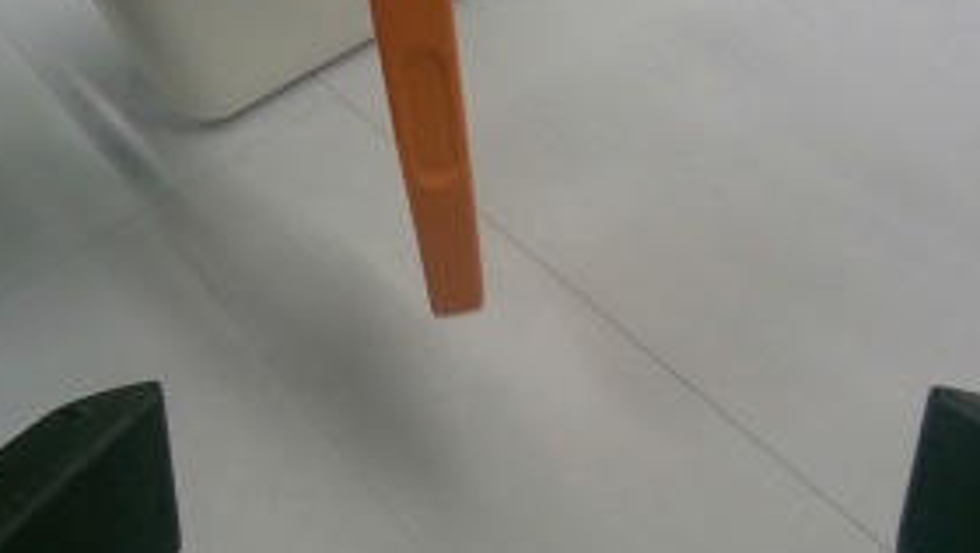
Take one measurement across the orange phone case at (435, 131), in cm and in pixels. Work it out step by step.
Actual size ≈ 1.1 cm
Endpoints: (398, 136), (464, 128)
Apparent size = √((464 − 398)² + (136 − 128)²) = 66 px
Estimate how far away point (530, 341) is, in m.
0.24
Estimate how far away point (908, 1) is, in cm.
31.0
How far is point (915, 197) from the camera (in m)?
0.26
